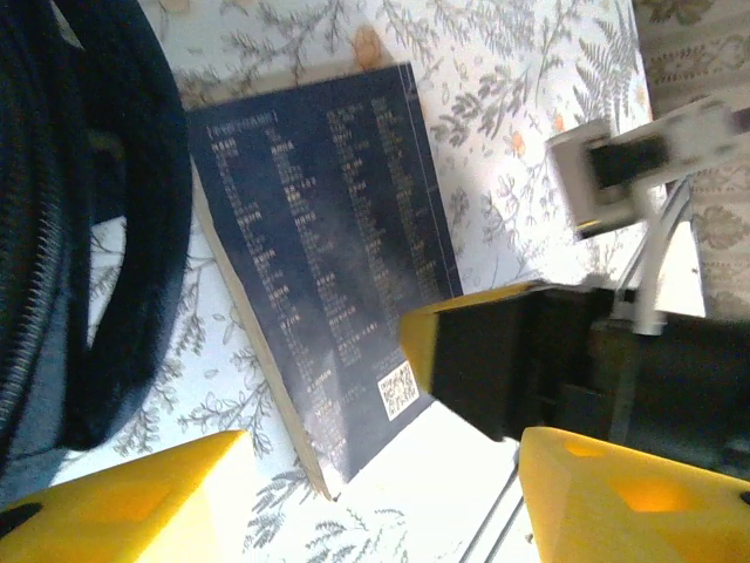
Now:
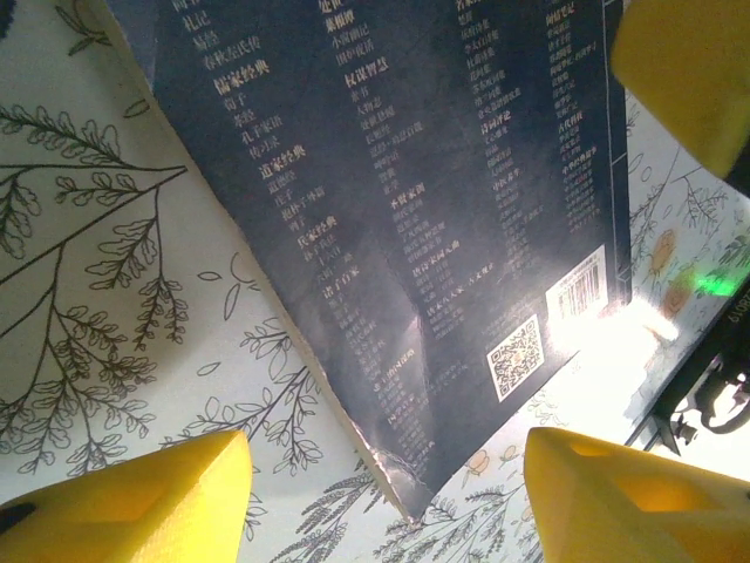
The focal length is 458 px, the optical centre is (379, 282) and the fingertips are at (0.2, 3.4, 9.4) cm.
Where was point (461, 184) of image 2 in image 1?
[355, 276]
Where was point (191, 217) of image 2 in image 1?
[214, 284]
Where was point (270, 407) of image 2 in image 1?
[242, 405]
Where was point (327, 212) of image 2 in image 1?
[284, 283]
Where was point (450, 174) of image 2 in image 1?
[349, 270]
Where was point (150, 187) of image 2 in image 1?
[196, 267]
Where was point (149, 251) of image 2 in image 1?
[191, 300]
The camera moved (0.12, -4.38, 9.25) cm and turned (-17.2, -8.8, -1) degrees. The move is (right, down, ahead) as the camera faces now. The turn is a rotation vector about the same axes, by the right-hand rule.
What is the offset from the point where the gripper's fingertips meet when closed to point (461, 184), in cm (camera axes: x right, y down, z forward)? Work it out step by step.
Match in image 1: (355, 276)
Lens distortion: small
Corrected for the turn = (355, 276) rotated by (17.2, 8.8, 1) degrees = (428, 133)
Parallax in y = 133 - 184 = -51 px
Pixels from centre = 133 - 282 = -149 px
Depth = (focal length * move down - pixels from centre * move ahead) / parallax = (458 * (-4.38) - (-149) * 9.25) / (-51) = (-2006.04 - (-1378.25)) / (-51) = -627.79 / (-51) = 12.3 cm
Right of the camera = (x - centre x) * depth / focal length = (461 - 379) * 12.3 / 458 = 2.2 cm
Down from the camera = (y - centre y) * depth / focal length = (184 - 282) * 12.3 / 458 = -2.6 cm
From the fingertips = (right, down, depth) - fingertips = (2.2, -2.6, 12.3) - (0.2, 3.4, 9.4) = (2.0, -6.0, 2.9) cm
Between the fingers? no
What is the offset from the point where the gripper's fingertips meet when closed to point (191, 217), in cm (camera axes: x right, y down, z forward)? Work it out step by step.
Match in image 1: (214, 284)
Lens distortion: small
Corrected for the turn = (214, 284) rotated by (17.2, 8.8, 1) degrees = (286, 143)
Parallax in x = 286 - 191 = 95 px
Pixels from centre = 286 - 379 = -93 px
Depth = (focal length * move right - pixels from centre * move ahead) / parallax = (458 * 0.12 - (-93) * 9.25) / 95 = (54.96 - (-860.25)) / 95 = 915.21 / 95 = 9.6 cm
Right of the camera = (x - centre x) * depth / focal length = (191 - 379) * 9.6 / 458 = -3.9 cm
Down from the camera = (y - centre y) * depth / focal length = (217 - 282) * 9.6 / 458 = -1.4 cm
From the fingertips = (right, down, depth) - fingertips = (-3.9, -1.4, 9.6) - (0.2, 3.4, 9.4) = (-4.1, -4.8, 0.2) cm
Between the fingers? no
